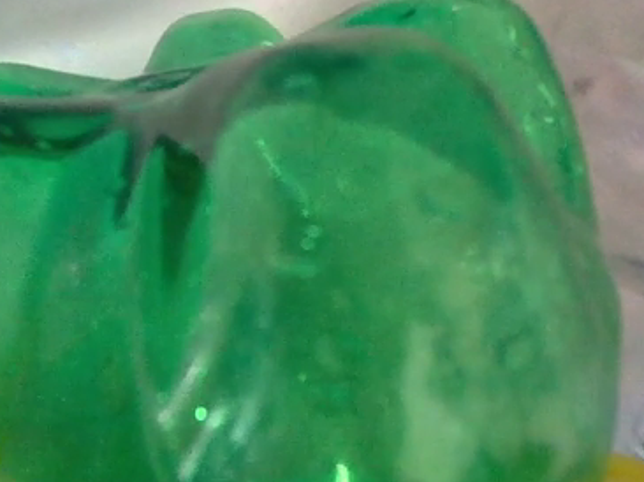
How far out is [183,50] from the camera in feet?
0.28

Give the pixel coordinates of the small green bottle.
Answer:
(213, 317)

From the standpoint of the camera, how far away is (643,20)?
0.11 meters

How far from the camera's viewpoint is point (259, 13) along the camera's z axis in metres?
0.09

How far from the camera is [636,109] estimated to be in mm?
117
